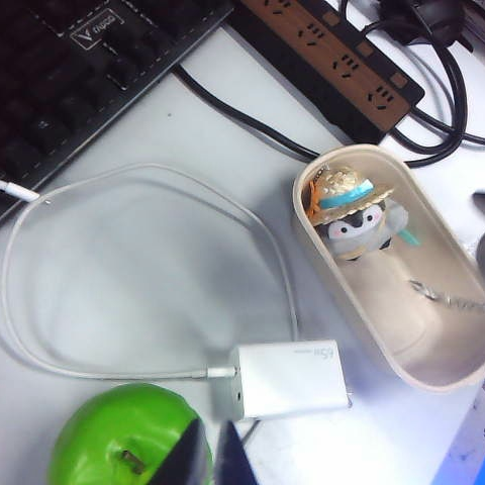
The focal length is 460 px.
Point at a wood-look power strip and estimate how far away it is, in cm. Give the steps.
Location: (360, 90)
Edge pixels: (295, 86), (351, 24)
Size in the image = √((351 - 295)² + (86 - 24)²) = 84 px
Actual size ≈ 7.7 cm
Depth = focal length · actual size / size in the image = 460 · 7.7 / 84 = 42.2 cm
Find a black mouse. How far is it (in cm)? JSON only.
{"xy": [443, 15], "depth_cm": 49.6}
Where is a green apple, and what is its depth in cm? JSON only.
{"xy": [123, 431], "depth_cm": 21.1}
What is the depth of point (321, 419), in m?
0.316
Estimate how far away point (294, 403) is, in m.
0.278
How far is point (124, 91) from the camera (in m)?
0.329
